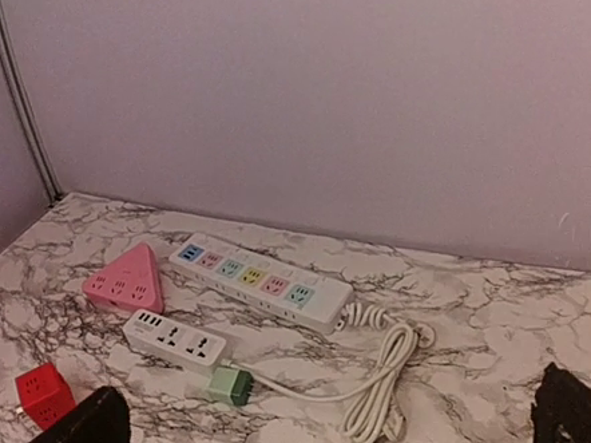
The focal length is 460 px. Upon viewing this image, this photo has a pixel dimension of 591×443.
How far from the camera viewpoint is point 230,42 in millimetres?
657

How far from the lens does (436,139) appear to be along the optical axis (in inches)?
24.54

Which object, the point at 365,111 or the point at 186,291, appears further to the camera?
the point at 186,291

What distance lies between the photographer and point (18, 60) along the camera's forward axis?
0.867 m

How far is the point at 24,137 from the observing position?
964 millimetres

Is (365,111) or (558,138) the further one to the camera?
(365,111)

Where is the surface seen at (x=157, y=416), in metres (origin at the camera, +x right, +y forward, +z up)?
(-0.175, 0.534, -0.248)

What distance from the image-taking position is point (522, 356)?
53.4cm

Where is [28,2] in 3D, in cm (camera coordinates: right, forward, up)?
(-55.3, 76.0, 43.1)

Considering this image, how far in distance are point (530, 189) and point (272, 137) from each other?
0.406 metres

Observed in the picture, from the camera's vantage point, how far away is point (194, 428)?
518 mm

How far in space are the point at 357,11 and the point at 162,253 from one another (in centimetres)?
52.0

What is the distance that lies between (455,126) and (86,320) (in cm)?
63.0

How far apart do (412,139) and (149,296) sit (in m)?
0.451

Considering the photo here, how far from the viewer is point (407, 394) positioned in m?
0.526

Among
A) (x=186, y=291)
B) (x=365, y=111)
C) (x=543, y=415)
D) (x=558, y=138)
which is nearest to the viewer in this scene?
(x=543, y=415)

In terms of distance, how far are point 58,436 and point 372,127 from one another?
2.050ft

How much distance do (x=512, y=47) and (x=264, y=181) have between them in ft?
1.495

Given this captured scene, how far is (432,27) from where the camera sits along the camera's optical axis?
21.03 inches

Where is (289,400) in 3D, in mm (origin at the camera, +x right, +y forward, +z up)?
(-9, 540, -220)

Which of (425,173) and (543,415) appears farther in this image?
(425,173)

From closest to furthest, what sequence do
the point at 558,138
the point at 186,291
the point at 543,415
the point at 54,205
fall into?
the point at 543,415, the point at 558,138, the point at 186,291, the point at 54,205

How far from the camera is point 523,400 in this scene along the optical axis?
484 millimetres
